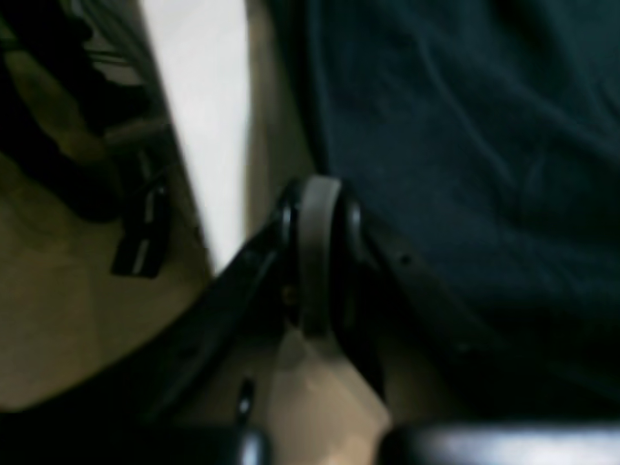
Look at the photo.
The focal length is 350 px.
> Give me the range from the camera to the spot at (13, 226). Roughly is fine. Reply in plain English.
The distance from the camera to the spot at (13, 226) is 43in.
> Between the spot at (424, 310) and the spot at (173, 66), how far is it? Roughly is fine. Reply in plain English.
Going straight from the spot at (173, 66) to the spot at (424, 310) covers 7in.
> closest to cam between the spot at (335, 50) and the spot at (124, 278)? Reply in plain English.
In the depth comparison of the spot at (335, 50) and the spot at (124, 278), the closer one is the spot at (335, 50).
